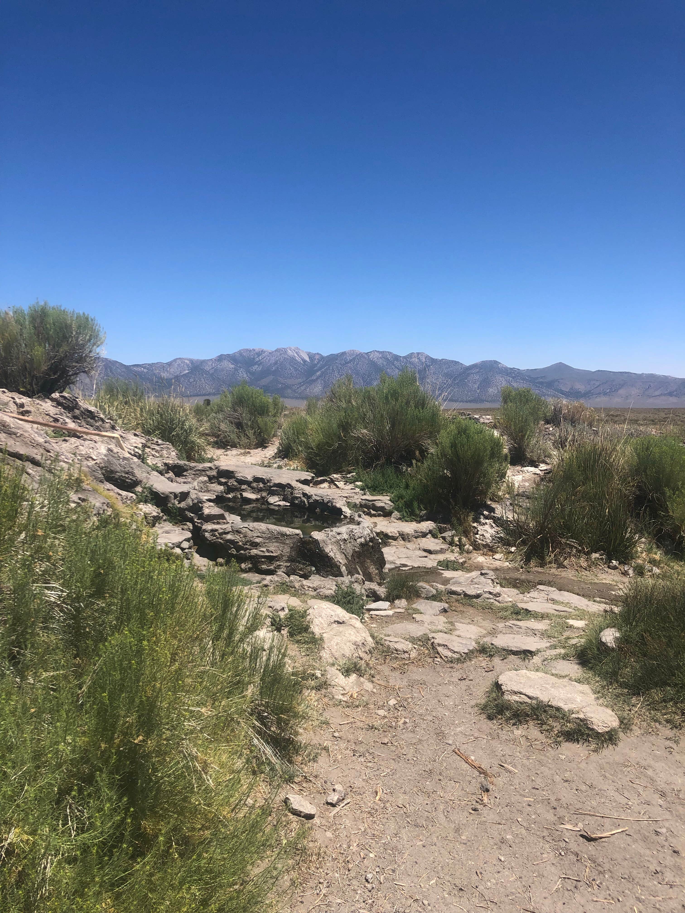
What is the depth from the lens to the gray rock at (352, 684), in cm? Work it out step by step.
Edges: (325, 676), (373, 690)
Real span parallel to the image plane ≈ 36.0 cm
Apparent span = √((373 − 325)² + (690 − 676)²) = 50 px
Focal length ≈ 530 px
Depth = focal length × real span ÷ apparent span = 530 × 36.0 ÷ 50 = 381.6 cm
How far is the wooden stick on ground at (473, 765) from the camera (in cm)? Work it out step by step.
Edges: (454, 748), (494, 782)
Real span parallel to the image plane ≈ 29.9 cm
Apparent span = √((494 − 454)² + (782 − 748)²) = 52 px
Depth = focal length × real span ÷ apparent span = 530 × 29.9 ÷ 52 = 304.8 cm
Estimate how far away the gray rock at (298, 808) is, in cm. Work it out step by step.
Edges: (285, 797), (314, 817)
Real span parallel to the image plane ≈ 17.5 cm
Apparent span = √((314 − 285)² + (817 − 797)²) = 35 px
Depth = focal length × real span ÷ apparent span = 530 × 17.5 ÷ 35 = 265.0 cm
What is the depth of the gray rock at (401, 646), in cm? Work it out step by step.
Edges: (383, 637), (414, 652)
Real span parallel to the image plane ≈ 30.4 cm
Apparent span = √((414 − 383)² + (652 − 637)²) = 34 px
Depth = focal length × real span ÷ apparent span = 530 × 30.4 ÷ 34 = 473.9 cm
